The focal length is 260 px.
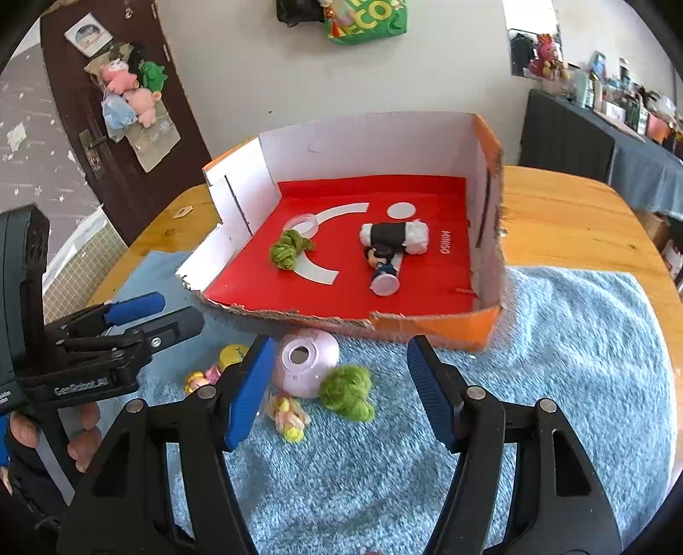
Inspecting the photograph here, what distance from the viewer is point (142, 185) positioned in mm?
941

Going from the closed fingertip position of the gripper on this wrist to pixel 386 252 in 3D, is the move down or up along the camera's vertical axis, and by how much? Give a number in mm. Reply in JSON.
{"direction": "up", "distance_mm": 54}

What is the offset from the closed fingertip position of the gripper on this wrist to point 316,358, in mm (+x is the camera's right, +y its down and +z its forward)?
(-15, 15, 26)

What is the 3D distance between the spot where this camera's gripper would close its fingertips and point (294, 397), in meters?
0.060

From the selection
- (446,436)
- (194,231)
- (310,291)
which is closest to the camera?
(446,436)

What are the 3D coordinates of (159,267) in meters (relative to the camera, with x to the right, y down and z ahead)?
(-0.261, -0.010, 0.318)

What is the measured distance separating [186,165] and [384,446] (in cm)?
153.6

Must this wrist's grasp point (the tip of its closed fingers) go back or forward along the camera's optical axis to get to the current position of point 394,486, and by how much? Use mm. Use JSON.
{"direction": "back", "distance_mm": 22}

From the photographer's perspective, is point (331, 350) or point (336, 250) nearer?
point (331, 350)

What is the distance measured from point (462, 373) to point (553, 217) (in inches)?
9.00

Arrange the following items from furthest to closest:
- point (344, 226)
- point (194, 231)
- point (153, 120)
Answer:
point (153, 120) > point (194, 231) > point (344, 226)

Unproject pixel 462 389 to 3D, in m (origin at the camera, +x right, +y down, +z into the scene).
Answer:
(0.040, 0.037, 0.073)

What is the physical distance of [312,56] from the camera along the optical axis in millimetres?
845

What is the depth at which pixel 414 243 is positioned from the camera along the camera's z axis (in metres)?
0.210

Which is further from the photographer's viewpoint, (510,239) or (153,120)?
(153,120)

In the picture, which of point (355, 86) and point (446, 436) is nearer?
point (446, 436)

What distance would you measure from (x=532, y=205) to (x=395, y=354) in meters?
0.251

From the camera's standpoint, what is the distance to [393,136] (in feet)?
0.817

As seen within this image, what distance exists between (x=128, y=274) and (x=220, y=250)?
248 mm

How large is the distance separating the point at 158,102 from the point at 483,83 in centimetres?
149.7

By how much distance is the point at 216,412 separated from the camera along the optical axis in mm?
63

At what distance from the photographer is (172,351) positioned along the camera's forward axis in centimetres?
19.7

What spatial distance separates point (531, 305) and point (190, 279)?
0.291 meters

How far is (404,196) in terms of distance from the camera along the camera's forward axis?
0.944 feet

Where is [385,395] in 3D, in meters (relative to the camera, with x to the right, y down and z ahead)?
(0.029, 0.075, 0.149)

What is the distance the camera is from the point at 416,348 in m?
0.099

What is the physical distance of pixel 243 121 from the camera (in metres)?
1.148
